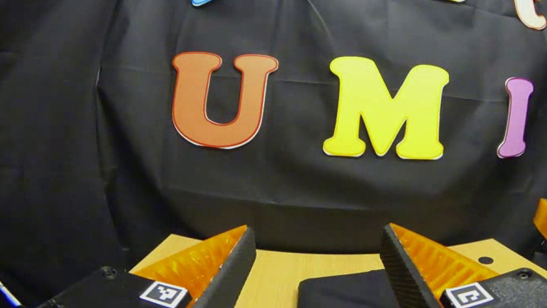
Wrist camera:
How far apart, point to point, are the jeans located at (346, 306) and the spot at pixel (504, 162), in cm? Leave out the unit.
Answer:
64.8
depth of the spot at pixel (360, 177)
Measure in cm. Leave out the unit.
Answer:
64.6
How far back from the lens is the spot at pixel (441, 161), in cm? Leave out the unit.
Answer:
61.4
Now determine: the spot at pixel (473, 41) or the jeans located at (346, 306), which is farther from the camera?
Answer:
spot at pixel (473, 41)
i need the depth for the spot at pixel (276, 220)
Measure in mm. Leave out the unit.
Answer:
702
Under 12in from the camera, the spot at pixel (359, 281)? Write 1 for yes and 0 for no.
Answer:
0
